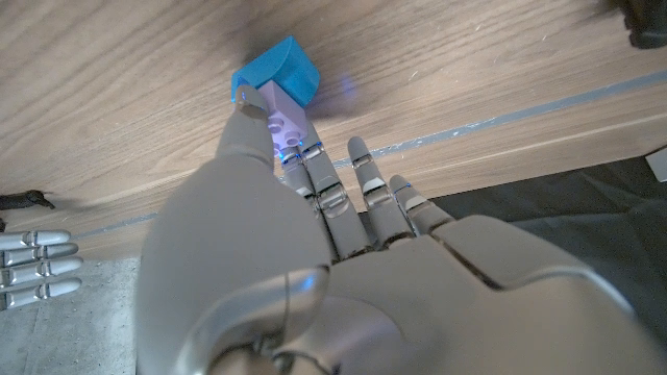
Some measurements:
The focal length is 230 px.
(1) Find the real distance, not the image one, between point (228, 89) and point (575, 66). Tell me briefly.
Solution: The estimated distance from point (575, 66) to point (228, 89) is 26.4 cm.
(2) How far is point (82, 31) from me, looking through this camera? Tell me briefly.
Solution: By my estimate, point (82, 31) is 11.7 cm from the camera.
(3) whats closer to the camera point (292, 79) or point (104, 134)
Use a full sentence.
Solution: Between point (292, 79) and point (104, 134), the one more in the foreground is point (292, 79).
